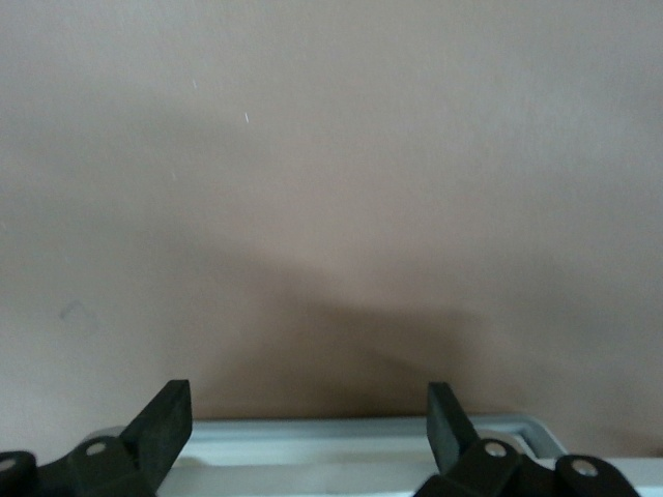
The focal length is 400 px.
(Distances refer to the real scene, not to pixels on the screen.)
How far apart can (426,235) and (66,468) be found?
21.5 cm

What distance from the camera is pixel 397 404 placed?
29.9 cm

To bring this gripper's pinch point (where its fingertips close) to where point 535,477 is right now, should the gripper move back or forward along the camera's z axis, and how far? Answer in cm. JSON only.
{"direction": "back", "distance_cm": 6.3}

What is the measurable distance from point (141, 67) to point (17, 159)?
10.0 cm

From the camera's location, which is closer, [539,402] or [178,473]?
[178,473]

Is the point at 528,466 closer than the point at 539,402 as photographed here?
Yes

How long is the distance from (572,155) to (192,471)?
26.7 cm

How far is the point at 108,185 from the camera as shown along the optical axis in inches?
9.94

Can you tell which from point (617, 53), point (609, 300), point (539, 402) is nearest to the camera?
point (617, 53)

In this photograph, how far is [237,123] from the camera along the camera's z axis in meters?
0.242

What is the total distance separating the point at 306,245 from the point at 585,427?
25.6 cm

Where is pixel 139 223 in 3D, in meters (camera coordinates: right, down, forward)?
(-0.127, -0.019, 0.259)

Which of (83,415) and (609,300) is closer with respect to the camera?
(609,300)

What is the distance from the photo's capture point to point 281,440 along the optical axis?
278 millimetres

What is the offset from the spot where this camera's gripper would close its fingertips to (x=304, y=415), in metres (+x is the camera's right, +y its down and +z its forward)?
(-0.013, 0.060, 0.137)

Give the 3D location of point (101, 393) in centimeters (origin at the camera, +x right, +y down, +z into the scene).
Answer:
(-17.4, 10.5, 29.6)

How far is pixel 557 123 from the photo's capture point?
0.241 metres

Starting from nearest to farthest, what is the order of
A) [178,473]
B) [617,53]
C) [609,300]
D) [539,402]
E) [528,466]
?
[528,466], [178,473], [617,53], [609,300], [539,402]

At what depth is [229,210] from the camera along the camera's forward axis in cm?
25.7

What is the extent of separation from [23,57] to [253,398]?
0.260 meters

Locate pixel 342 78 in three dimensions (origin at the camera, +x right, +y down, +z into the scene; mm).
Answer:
(4, -103, 235)

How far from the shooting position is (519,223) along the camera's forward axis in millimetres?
259

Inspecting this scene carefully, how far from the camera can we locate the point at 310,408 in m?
0.300

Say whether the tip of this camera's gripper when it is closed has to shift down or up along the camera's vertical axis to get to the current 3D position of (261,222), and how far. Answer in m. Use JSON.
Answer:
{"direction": "up", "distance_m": 0.082}

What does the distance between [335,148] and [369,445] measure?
20.2 centimetres

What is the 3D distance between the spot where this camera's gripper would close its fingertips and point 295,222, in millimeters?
126

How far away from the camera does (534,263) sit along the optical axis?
0.875 ft
